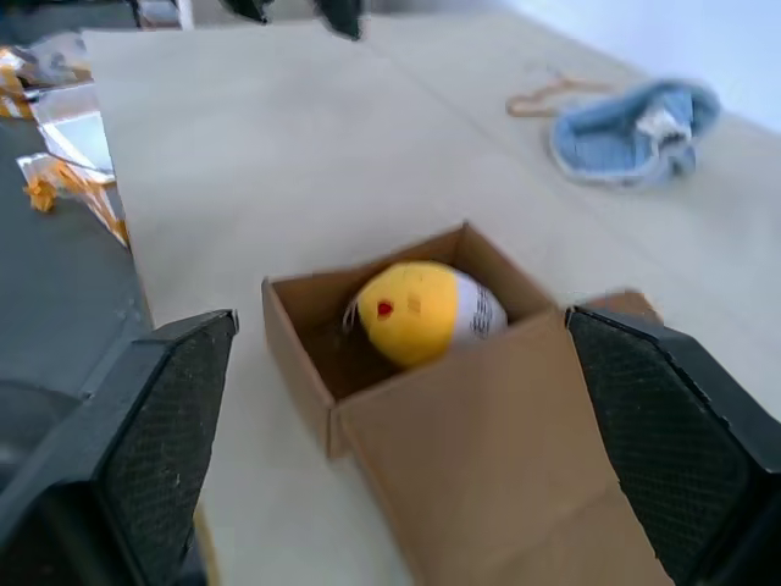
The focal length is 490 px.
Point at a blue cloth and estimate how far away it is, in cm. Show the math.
Position in the image: (635, 127)
Opposite edges: (556, 164), (719, 113)
Size in pixels = √((719 − 556)² + (164 − 113)²) = 171 px
Physical size ≈ 17.2 cm
Distance = focal length × physical size / size in pixels = 490 × 17.2 / 171 = 49.3 cm
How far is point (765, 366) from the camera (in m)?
0.330
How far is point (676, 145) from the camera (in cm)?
46.1
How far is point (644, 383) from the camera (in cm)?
7.5
